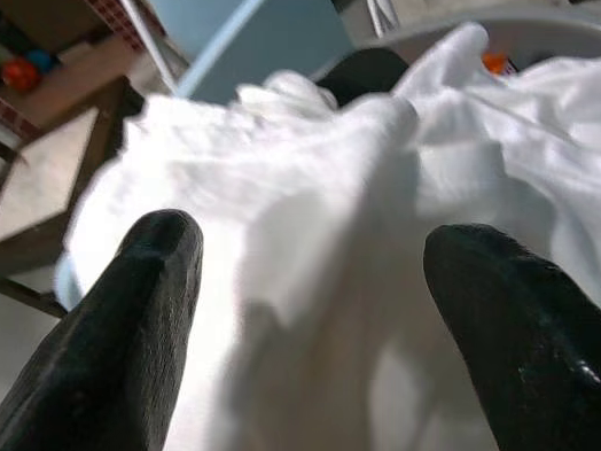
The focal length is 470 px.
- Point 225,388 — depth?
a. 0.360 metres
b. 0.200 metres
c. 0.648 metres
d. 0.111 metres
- d
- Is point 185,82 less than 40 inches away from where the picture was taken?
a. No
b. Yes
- b
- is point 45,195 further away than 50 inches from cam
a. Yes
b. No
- b
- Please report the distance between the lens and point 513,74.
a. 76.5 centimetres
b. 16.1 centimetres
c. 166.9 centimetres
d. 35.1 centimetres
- d
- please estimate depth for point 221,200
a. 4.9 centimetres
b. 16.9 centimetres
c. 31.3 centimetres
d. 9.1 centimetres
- b
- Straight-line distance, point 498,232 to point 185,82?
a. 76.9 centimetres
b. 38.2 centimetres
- b
